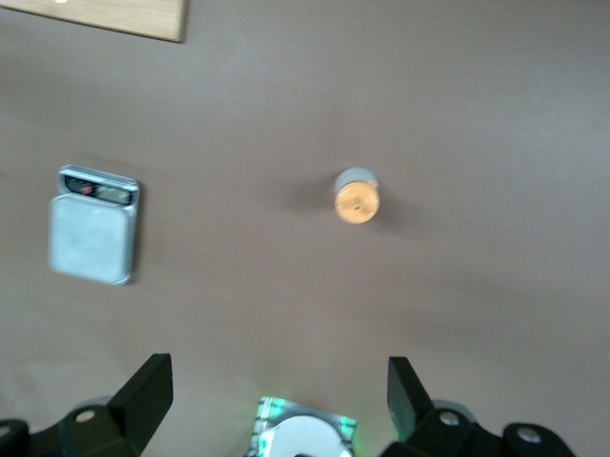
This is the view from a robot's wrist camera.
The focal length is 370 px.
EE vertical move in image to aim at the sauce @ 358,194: up
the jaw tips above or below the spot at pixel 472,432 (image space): above
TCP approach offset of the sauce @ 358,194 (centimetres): 30.8
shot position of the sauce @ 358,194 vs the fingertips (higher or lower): higher
